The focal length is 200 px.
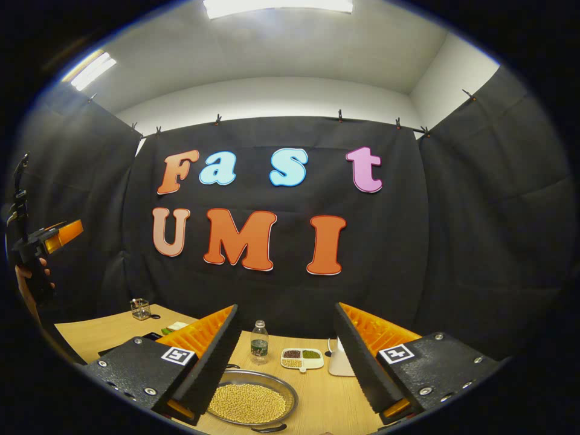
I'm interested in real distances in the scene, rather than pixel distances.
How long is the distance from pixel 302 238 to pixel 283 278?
17.8 centimetres

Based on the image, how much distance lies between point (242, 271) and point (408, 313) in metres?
0.713

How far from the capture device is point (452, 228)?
0.594 m

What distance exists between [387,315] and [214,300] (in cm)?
71.2

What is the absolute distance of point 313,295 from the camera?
66.7cm

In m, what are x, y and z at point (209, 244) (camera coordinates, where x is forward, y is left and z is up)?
(0.731, 0.314, -0.117)

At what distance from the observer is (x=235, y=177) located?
77.4 centimetres

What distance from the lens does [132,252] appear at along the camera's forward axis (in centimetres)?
78.4

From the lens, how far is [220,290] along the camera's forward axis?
70.3 cm

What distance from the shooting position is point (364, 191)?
2.328 feet

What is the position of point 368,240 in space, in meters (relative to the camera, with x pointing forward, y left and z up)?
(0.684, -0.287, -0.090)

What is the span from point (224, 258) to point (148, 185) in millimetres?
629

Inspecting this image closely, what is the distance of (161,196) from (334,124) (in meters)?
0.878

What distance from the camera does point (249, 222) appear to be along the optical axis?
2.374ft

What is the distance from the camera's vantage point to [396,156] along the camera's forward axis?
0.727 meters

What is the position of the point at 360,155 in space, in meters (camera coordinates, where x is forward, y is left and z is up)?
(0.735, -0.285, 0.287)

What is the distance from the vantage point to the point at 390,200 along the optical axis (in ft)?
2.290

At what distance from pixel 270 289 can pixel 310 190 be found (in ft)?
1.436
